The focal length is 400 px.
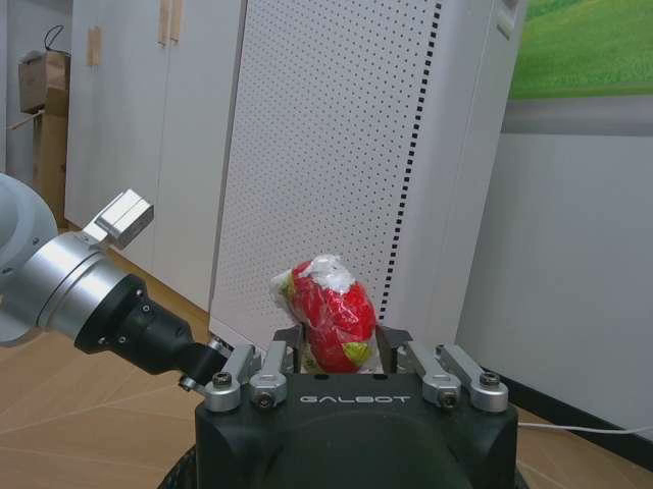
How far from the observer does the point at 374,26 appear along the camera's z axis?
67.2 centimetres

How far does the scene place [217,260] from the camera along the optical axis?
103.5cm

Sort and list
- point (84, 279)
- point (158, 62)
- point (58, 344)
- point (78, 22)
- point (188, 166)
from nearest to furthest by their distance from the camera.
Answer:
point (84, 279), point (58, 344), point (188, 166), point (158, 62), point (78, 22)

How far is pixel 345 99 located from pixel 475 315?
705 millimetres

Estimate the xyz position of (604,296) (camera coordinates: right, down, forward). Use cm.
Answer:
(63.1, 11.4, 88.7)

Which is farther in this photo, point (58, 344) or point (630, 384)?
point (58, 344)

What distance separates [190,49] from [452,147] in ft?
2.983

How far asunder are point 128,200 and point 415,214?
44.2cm

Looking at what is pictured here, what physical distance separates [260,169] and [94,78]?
4.390ft

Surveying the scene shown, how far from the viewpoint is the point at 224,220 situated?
1.008m

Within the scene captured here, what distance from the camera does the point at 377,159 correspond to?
0.674 meters

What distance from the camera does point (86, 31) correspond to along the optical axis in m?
1.752

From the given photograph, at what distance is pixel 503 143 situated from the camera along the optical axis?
102.9 cm

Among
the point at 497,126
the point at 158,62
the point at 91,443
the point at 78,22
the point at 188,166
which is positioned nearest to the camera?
the point at 91,443

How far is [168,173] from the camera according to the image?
128.4cm

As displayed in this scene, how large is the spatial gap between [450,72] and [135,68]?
4.254 feet

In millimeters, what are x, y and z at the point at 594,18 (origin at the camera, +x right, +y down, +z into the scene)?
(609, -512, 891)

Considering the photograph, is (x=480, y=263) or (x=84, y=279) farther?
(x=480, y=263)

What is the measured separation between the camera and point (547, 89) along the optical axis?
959mm

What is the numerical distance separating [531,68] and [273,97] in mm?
645

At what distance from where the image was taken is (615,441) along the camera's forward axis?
86.7cm

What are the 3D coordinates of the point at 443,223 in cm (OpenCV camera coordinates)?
(20.4, -3.9, 67.6)

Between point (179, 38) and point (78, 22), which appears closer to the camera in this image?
point (179, 38)
